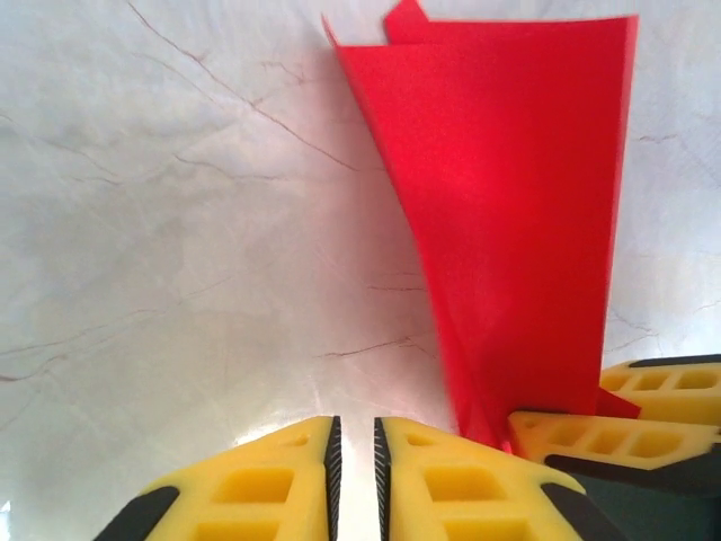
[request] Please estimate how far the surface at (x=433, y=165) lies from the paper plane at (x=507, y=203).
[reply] roughly 2.5 centimetres
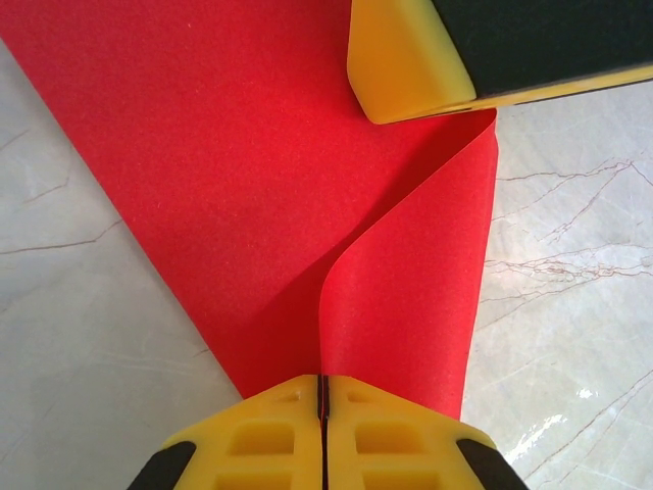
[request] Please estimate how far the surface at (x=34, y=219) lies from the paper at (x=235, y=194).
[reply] roughly 3.9 centimetres
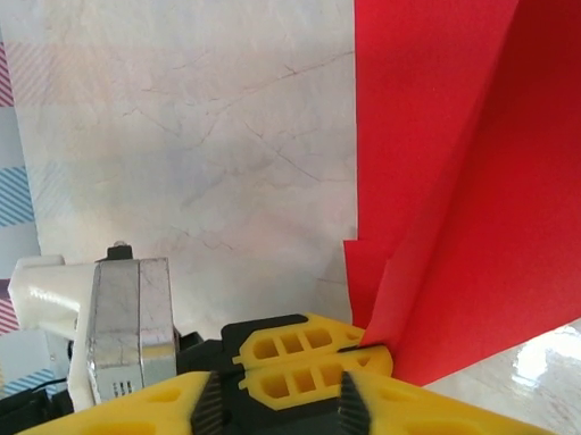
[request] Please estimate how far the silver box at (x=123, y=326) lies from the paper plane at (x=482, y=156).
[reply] roughly 12.6 centimetres
